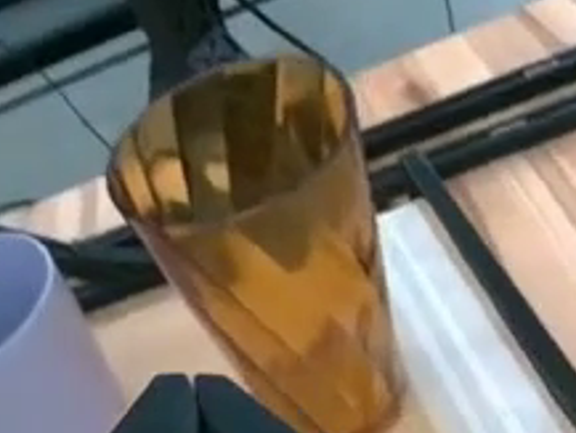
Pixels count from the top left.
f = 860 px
<question>Compute the depth of the tumbler at x=274, y=243 in camera coordinates. Round it.</question>
<answer>30 cm.</answer>
<question>Based on this photo, what's the distance between pixel x=338, y=402 and the tumbler at x=274, y=243? Round it.</question>
<answer>10 cm.</answer>
<question>In this photo, does pixel x=518, y=171 lie less than 37 cm from the point the shot was taken from?</question>
<answer>No.</answer>
<question>What's the range from the camera to pixel x=272, y=346? Round it.</question>
<answer>34 cm.</answer>
